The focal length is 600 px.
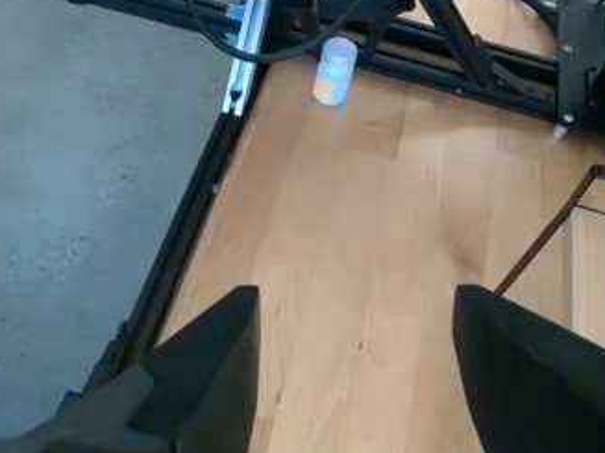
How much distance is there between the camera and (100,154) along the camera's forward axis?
1459 millimetres

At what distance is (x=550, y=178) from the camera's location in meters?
0.578

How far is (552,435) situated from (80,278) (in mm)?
1317

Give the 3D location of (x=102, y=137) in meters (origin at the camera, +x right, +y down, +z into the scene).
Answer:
(-0.494, -0.220, 1.483)

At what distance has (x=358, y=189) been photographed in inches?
21.33

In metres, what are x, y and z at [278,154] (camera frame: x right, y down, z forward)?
(-0.022, -0.066, 0.551)

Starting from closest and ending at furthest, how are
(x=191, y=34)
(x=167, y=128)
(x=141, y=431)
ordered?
(x=141, y=431) → (x=167, y=128) → (x=191, y=34)

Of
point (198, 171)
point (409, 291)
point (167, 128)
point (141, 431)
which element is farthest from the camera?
point (167, 128)

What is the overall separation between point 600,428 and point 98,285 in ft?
4.292

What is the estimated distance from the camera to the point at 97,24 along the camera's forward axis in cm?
168.8

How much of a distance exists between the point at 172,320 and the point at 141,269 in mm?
894

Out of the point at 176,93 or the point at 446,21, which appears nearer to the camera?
the point at 446,21

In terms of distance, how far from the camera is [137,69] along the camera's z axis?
1617mm

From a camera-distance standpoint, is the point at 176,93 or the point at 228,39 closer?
the point at 228,39

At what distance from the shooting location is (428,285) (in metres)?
0.498

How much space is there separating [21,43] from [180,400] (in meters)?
1.799

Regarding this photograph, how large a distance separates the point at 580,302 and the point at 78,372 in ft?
3.491

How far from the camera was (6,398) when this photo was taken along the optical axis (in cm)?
114.4

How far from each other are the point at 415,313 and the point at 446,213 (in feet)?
0.351

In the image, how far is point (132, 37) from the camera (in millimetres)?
1679

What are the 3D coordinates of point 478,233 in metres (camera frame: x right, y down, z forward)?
(0.155, 0.006, 0.533)

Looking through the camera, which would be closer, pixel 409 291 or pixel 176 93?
pixel 409 291

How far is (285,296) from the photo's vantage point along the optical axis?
18.78 inches
